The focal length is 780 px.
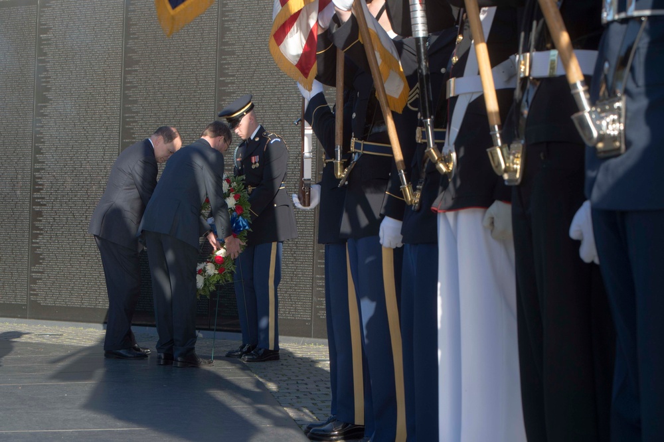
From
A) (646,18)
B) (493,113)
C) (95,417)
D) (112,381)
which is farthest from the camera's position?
(112,381)

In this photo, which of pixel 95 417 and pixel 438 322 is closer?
pixel 438 322

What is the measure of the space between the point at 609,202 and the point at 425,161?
1209 mm

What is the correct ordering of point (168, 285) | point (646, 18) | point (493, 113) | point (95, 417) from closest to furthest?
point (646, 18) → point (493, 113) → point (95, 417) → point (168, 285)

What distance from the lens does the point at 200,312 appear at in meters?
7.82

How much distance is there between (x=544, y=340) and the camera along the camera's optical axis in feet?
6.40

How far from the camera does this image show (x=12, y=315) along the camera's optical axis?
8656 millimetres

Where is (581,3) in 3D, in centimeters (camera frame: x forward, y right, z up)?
(205, 66, 57)

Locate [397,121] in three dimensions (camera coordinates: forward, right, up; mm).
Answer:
(3371, 283, 430)

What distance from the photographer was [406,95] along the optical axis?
324 cm

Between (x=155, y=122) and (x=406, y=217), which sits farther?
(x=155, y=122)

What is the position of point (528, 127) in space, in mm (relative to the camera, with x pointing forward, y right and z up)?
(2066, 523, 249)

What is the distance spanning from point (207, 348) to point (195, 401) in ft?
7.98

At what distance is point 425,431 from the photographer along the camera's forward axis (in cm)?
280

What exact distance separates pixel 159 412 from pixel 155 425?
0.31 metres

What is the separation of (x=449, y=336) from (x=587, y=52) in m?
0.96

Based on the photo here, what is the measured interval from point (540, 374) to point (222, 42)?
253 inches

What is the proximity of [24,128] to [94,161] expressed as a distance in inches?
40.8

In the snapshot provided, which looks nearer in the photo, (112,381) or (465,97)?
(465,97)

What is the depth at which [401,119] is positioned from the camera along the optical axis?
337cm

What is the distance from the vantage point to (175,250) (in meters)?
5.94

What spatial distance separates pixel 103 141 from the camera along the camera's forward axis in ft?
27.2

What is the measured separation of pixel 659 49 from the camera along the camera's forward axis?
1.65 meters
